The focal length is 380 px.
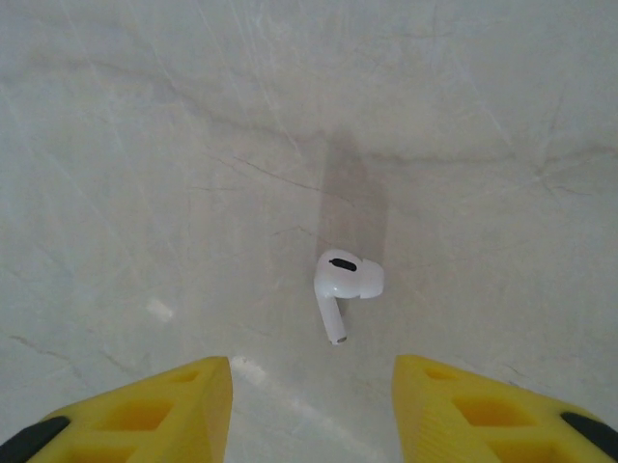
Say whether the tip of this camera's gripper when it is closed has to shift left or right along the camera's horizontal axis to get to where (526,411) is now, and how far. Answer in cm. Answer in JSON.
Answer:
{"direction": "right", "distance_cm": 3.6}

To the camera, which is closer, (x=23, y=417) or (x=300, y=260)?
(x=300, y=260)

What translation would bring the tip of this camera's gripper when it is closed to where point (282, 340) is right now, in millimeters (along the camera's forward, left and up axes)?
(47, 10, -4)

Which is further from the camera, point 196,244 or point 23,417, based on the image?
point 23,417

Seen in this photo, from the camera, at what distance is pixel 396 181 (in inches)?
4.93

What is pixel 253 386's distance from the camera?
145 millimetres

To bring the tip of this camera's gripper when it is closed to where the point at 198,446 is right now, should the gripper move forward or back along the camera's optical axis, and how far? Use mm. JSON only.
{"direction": "back", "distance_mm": 24}

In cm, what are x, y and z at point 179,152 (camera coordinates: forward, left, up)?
(13.6, 4.5, 2.9)

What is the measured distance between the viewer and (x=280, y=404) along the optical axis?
144 millimetres

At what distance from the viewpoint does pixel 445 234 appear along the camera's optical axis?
4.92 inches

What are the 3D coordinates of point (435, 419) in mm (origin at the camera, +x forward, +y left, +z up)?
(64, -22, -32)

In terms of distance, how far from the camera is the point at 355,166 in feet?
0.415

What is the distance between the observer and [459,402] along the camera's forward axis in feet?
0.226

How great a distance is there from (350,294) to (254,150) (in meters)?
0.059

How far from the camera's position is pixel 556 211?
0.119m

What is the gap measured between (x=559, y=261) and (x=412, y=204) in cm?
5.0

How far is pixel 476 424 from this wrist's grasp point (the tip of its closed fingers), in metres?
0.038

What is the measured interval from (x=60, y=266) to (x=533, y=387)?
0.182 metres

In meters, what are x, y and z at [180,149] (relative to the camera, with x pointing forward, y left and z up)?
(0.136, 0.045, 0.030)

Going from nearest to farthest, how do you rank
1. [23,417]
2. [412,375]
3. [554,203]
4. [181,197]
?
1. [412,375]
2. [554,203]
3. [181,197]
4. [23,417]

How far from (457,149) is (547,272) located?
0.049 meters

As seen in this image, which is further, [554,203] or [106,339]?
[106,339]

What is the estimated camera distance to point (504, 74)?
115 millimetres

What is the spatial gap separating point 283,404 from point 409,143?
10.5 cm

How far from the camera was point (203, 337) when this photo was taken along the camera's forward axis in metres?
0.145

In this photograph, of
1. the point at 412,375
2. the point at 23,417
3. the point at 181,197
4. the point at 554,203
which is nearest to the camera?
the point at 412,375
